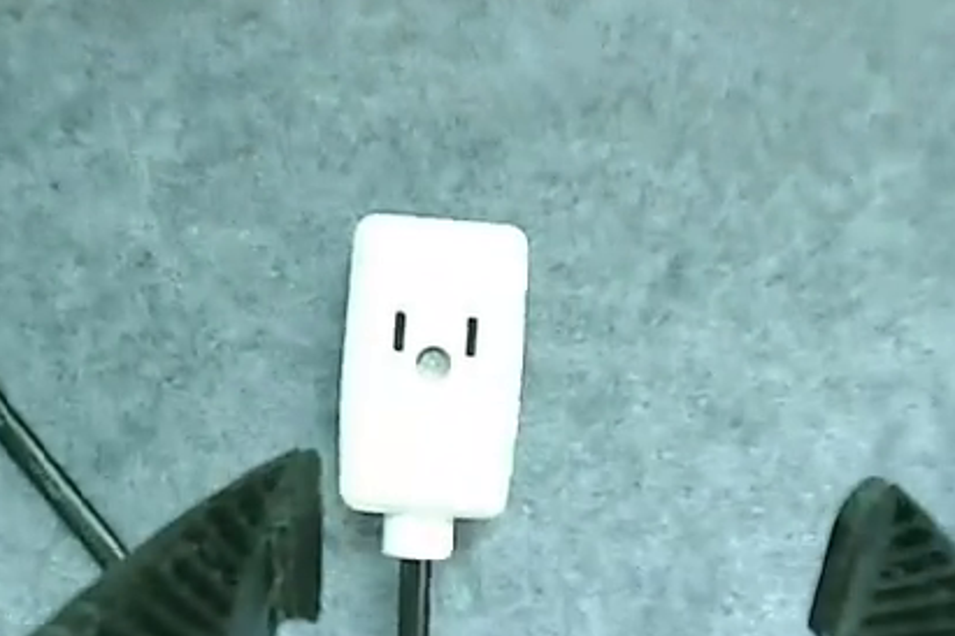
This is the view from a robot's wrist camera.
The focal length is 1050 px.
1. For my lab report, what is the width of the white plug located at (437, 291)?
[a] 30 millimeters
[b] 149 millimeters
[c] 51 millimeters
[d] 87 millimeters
a
